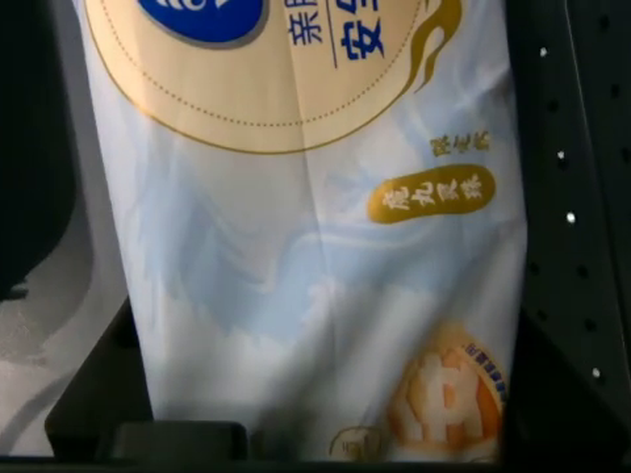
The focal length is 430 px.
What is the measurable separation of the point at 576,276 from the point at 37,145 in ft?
0.748

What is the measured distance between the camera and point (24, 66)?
14.4 cm

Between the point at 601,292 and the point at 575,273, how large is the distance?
1.2cm

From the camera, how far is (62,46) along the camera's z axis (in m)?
0.147

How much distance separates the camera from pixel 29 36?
144 mm

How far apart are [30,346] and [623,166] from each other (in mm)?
235

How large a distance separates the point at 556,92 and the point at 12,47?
0.215 m

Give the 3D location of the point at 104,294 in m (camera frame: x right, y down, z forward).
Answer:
(-0.078, 0.022, 0.153)

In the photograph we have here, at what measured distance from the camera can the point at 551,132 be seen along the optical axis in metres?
0.199

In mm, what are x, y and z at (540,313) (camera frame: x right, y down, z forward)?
(109, 38, 222)

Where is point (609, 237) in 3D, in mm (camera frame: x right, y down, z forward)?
(121, 0, 191)

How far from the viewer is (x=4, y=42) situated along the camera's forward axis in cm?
14.2

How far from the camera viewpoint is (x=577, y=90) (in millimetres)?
188

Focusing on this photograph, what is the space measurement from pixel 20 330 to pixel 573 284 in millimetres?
229

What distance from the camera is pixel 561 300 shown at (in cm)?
20.9

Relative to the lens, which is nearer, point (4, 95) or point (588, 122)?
point (4, 95)

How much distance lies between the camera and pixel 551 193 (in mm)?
204

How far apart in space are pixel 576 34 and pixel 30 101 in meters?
0.212

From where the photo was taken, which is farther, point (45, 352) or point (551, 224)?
point (551, 224)

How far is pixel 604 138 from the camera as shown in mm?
184
